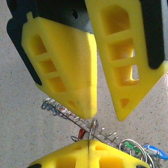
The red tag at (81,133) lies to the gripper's left.
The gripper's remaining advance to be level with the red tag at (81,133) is 0.187 m.
